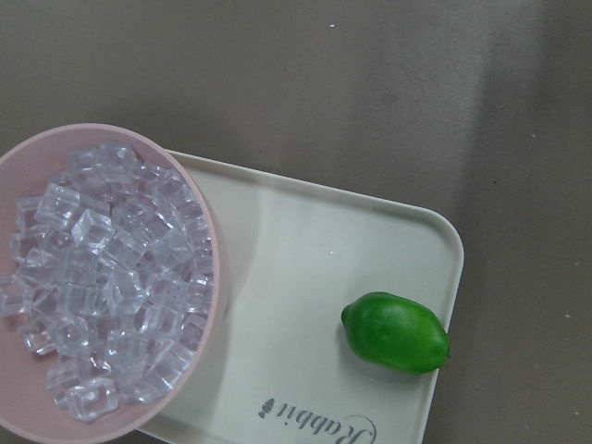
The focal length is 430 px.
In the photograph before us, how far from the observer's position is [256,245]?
13.74 inches

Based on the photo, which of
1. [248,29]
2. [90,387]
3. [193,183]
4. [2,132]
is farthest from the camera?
[2,132]

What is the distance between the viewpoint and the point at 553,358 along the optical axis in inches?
11.70

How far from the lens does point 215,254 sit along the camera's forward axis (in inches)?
9.84

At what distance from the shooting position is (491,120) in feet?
1.071

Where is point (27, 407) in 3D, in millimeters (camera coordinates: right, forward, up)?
(-180, 283, -124)

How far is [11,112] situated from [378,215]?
1.215 ft

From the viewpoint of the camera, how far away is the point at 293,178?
13.85 inches

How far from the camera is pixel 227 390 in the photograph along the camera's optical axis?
1.109ft

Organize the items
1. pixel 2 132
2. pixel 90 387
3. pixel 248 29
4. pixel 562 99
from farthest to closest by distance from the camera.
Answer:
pixel 2 132
pixel 248 29
pixel 562 99
pixel 90 387

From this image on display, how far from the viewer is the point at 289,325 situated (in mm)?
335

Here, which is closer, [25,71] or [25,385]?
[25,385]

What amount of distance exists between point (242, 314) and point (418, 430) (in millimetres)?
155

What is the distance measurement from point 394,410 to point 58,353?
248 millimetres

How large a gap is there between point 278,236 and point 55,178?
0.575ft

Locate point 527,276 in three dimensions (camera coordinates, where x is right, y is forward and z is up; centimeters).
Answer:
(16.6, 30.7, -4.0)

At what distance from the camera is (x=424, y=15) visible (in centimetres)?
34.8

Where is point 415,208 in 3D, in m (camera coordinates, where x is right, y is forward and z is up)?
(0.089, 0.320, 0.009)

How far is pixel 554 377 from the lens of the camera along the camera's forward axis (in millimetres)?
296

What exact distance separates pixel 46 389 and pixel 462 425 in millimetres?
294

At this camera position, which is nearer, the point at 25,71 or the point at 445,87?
the point at 445,87

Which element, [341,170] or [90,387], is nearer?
[90,387]

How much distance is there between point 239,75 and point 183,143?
0.077m
